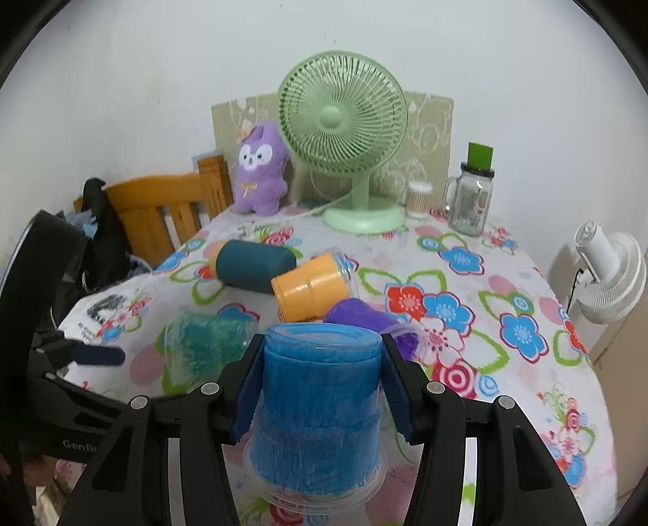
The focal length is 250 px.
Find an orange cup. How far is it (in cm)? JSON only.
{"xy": [307, 291], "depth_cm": 25.4}
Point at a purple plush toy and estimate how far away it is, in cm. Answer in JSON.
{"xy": [259, 187], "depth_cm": 51.7}
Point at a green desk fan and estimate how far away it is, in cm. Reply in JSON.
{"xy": [343, 108], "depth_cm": 29.8}
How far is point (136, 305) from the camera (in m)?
0.312
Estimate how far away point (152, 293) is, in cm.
34.0
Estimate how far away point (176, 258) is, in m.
0.423
